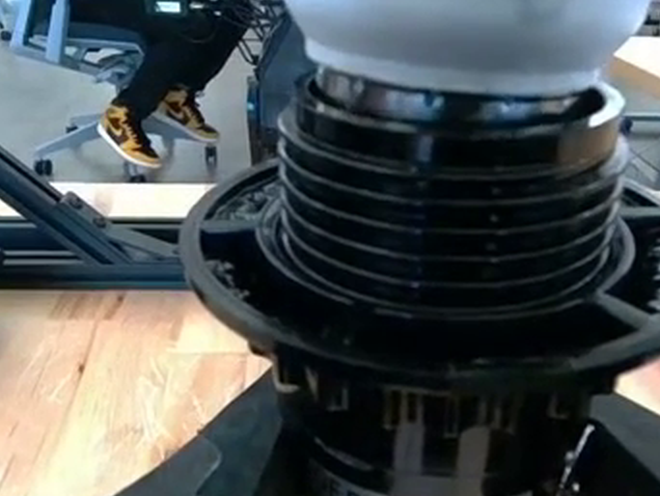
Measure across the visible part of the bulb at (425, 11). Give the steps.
True size ~ 3.5 cm
Edges: (292, 11), (645, 11)
Apparent size = 645 - 292 = 353 px
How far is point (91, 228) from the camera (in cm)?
36.3
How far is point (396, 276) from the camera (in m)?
0.064
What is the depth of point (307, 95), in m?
0.066
